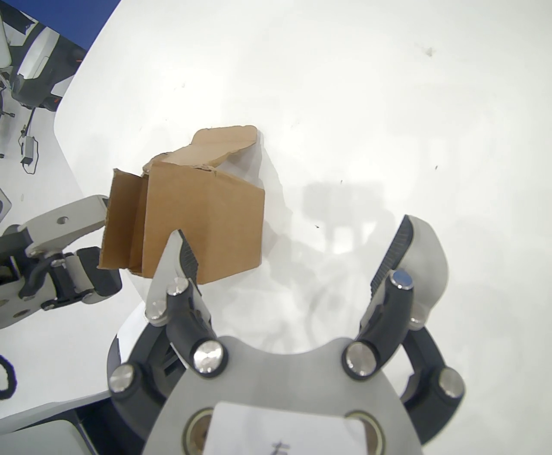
Quick one: depth of the spot at pixel x=222, y=38?
A. 14.6 centimetres
B. 24.8 centimetres
B
Which sits in front relative to the camera, the spot at pixel x=482, y=355 or the spot at pixel x=118, y=98?
A. the spot at pixel x=482, y=355
B. the spot at pixel x=118, y=98
A
Find the depth of the spot at pixel x=327, y=293.
A. 19.3 centimetres
B. 27.9 centimetres
A
Along the viewing direction, how far away is the spot at pixel x=128, y=7?
A. 16.5 centimetres
B. 61.3 centimetres
C. 31.8 centimetres
D. 8.6 centimetres
C
